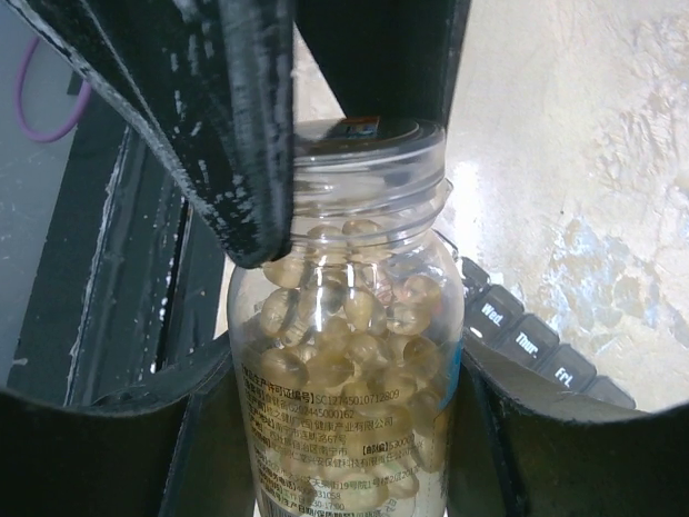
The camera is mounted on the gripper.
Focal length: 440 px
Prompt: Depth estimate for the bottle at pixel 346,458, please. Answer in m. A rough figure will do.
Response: 0.09

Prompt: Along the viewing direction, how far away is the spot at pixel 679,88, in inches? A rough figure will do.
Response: 13

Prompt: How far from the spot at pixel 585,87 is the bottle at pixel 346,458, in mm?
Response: 373

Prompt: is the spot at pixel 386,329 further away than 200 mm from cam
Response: No

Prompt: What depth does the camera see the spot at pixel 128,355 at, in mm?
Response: 325

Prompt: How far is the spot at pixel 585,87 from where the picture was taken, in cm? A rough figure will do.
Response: 35

